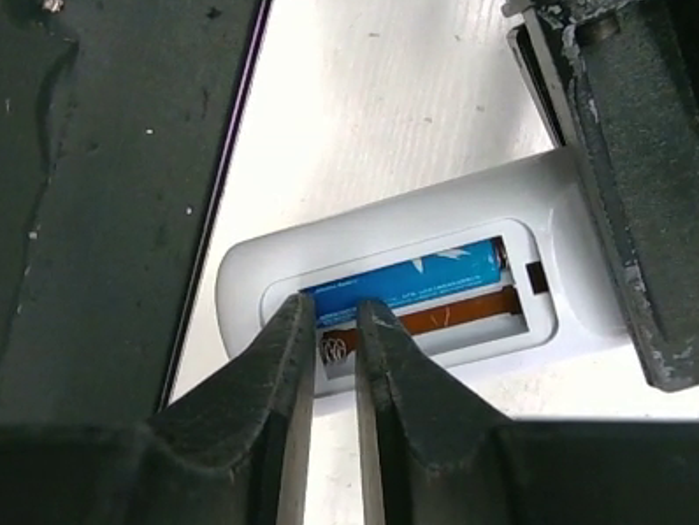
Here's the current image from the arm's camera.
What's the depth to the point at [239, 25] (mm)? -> 267 mm
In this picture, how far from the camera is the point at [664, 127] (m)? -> 0.117 m
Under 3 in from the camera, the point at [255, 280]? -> No
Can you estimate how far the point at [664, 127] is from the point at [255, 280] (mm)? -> 89 mm
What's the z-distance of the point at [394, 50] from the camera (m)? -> 0.271 m
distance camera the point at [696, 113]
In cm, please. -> 11.6 cm
